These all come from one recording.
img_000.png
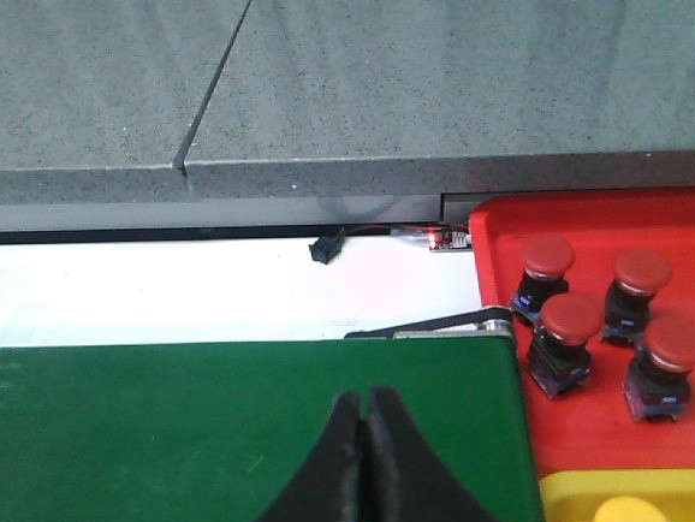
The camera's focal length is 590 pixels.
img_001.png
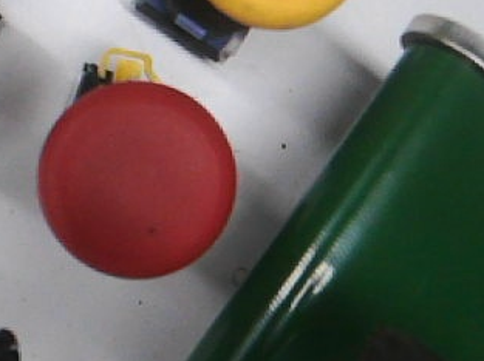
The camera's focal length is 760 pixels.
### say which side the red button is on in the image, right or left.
Left.

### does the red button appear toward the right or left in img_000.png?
Right.

